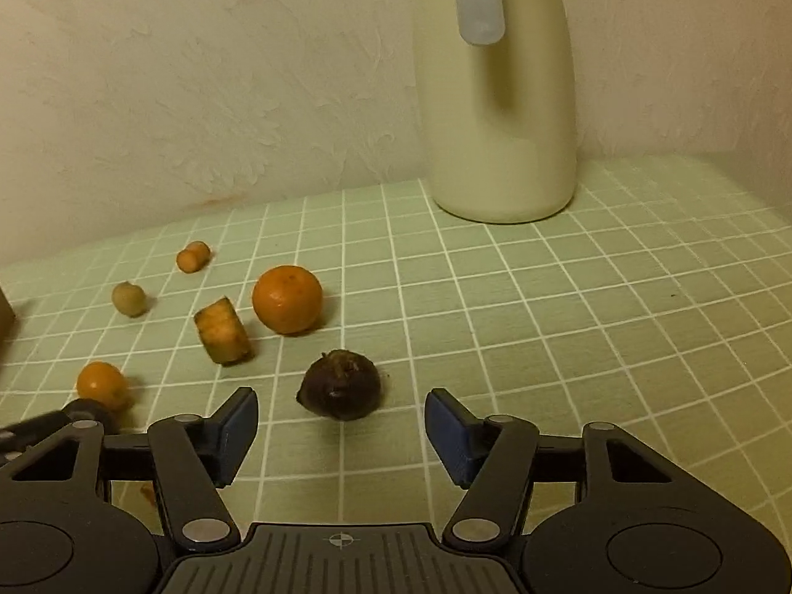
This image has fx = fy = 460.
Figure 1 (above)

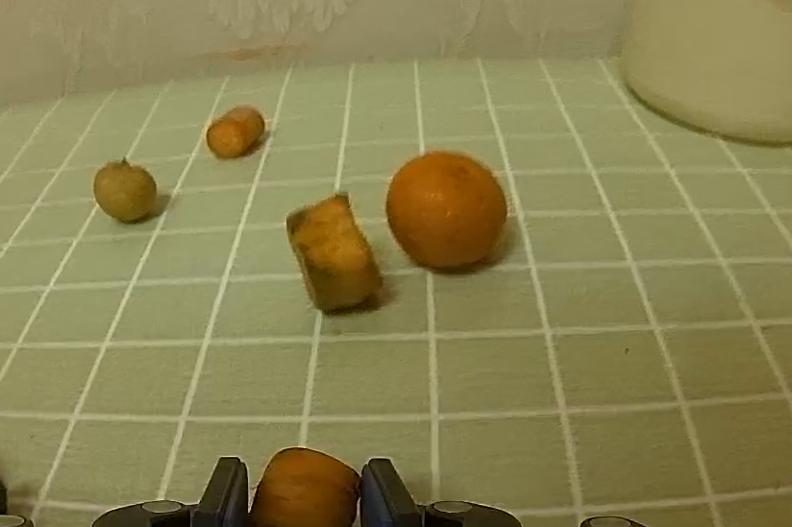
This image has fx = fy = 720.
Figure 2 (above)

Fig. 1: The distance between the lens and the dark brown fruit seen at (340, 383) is twenty-one centimetres.
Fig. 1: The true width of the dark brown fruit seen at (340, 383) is four centimetres.
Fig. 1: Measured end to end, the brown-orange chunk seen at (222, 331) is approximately four centimetres.
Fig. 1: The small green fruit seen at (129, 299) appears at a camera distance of thirty-two centimetres.
